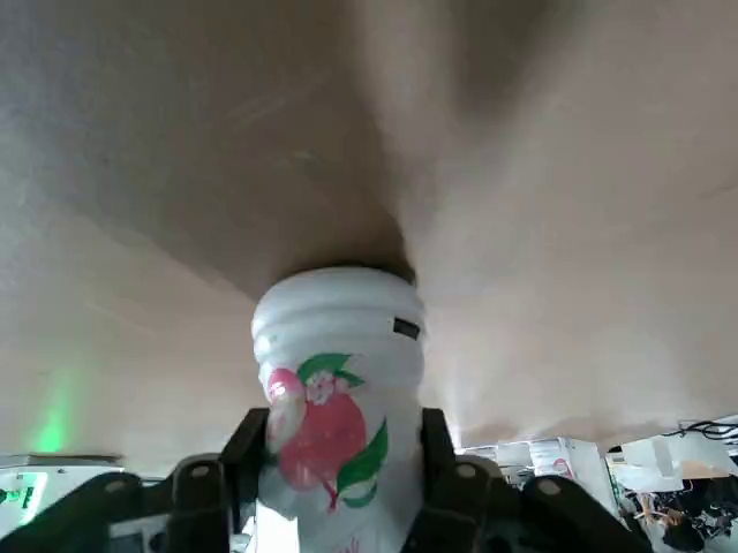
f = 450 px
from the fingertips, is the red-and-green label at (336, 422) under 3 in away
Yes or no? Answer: Yes.
